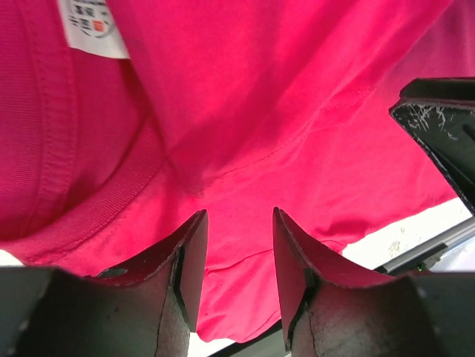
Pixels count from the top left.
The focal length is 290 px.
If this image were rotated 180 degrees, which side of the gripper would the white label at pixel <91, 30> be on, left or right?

right

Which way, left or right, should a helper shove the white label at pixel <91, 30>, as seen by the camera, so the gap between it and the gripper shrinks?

right

